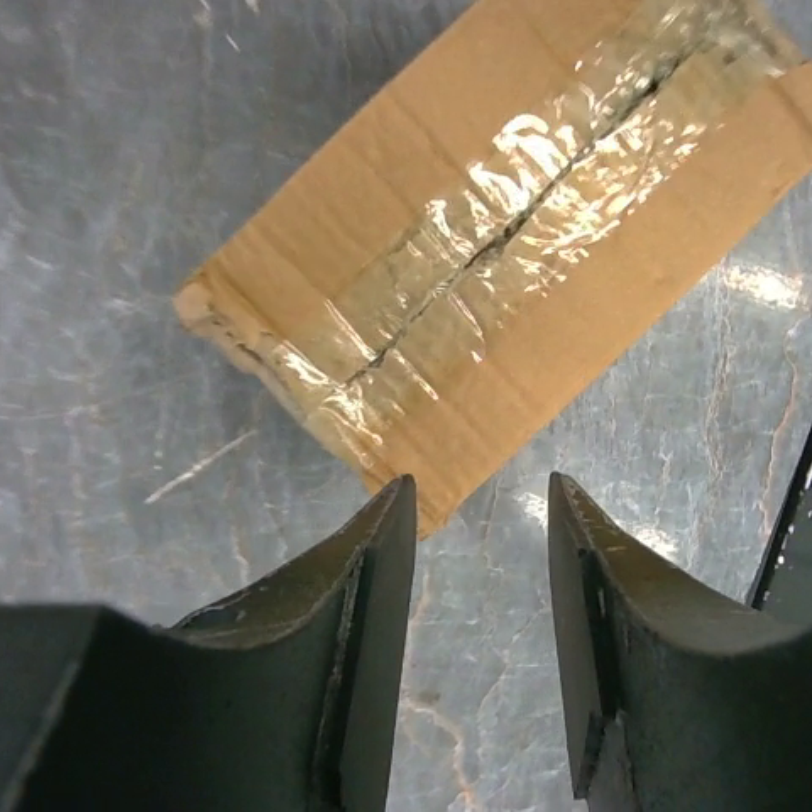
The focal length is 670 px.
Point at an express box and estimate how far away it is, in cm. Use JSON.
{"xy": [511, 254], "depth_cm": 20.9}
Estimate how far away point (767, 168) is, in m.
0.21
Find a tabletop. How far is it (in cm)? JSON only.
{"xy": [105, 170], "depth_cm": 31.9}
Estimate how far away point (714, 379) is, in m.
0.36
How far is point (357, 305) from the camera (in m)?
0.20
